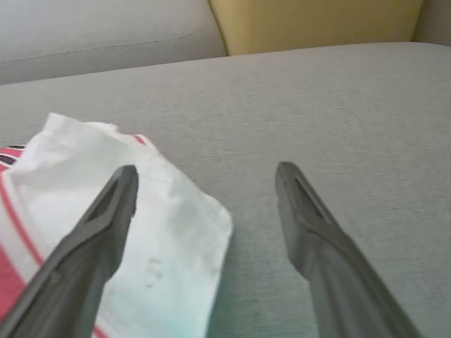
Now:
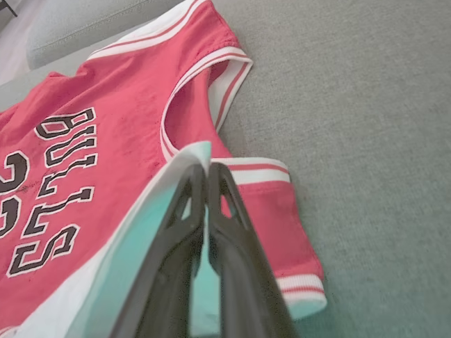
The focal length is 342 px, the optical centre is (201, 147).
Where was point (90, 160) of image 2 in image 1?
moved
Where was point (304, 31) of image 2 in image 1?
[220, 137]
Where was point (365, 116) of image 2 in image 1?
[264, 251]
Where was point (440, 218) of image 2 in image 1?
out of view
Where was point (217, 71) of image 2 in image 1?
hidden
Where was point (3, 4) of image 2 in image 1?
out of view
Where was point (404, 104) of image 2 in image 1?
hidden
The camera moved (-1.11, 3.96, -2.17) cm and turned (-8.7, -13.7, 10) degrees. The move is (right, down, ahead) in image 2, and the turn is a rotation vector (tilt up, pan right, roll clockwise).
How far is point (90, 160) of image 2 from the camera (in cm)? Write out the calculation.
Match in image 1: it moved, so can't triangulate
Depth by eye ≈ 27.8 cm
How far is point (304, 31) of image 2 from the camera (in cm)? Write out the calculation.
Match in image 1: (220, 137)
Lens distortion: small
Without the rotation = (220, 137) rotated by (8.7, 13.7, -10) degrees = (299, 72)
Disparity in y = 72 - 31 = 41 px
Pixels from centre = 72 - 147 = -75 px
Depth = (focal length * move down - pixels from centre * move ahead) / disparity = (342 * 3.96 - (-75) * (-2.17)) / 41 = (1354.32 - 162.75) / 41 = 1191.57 / 41 = 29.1 cm
